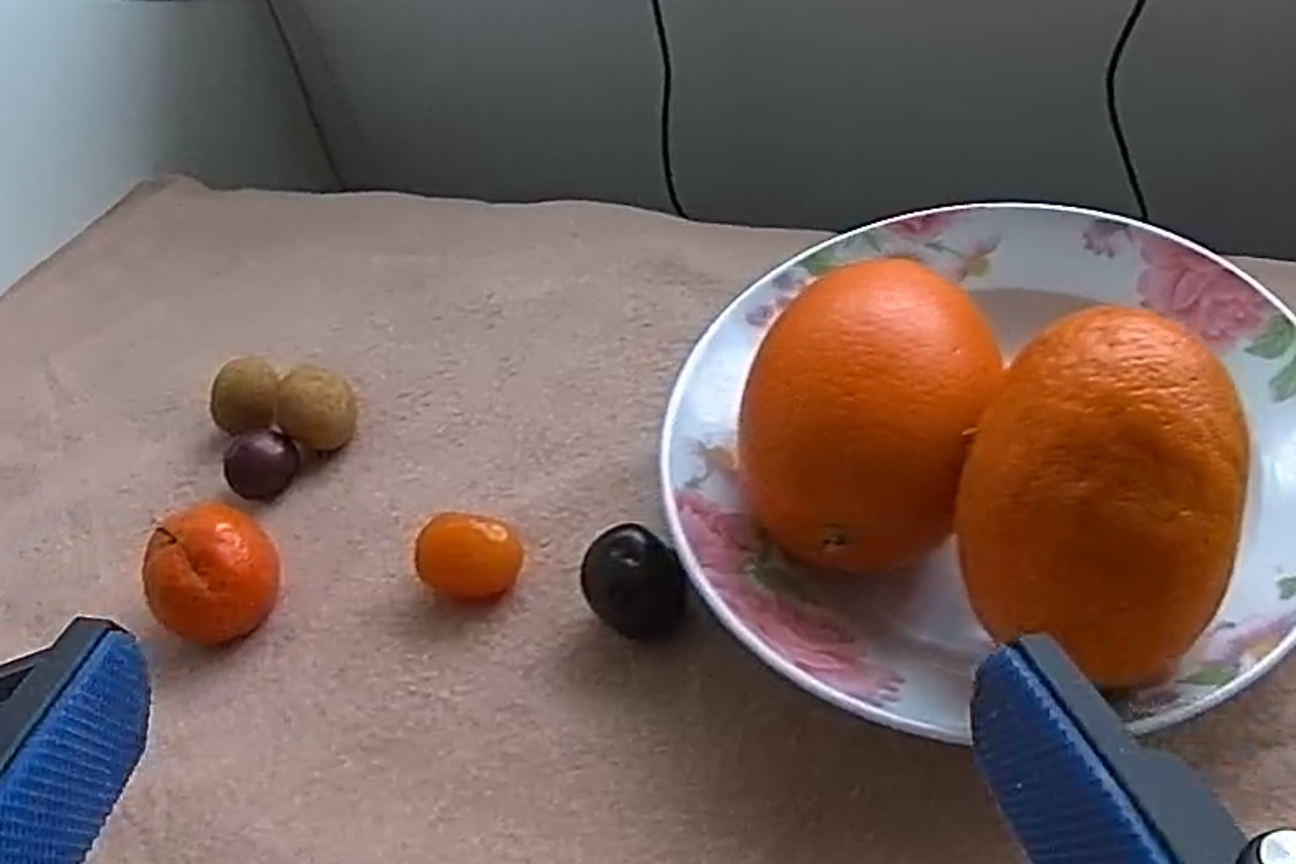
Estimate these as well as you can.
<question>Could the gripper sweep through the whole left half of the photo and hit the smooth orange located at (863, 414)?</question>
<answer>no</answer>
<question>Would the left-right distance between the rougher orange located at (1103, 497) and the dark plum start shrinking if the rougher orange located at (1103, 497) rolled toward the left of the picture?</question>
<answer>yes</answer>
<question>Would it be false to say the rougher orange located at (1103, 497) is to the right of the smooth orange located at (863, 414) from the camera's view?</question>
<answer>no</answer>
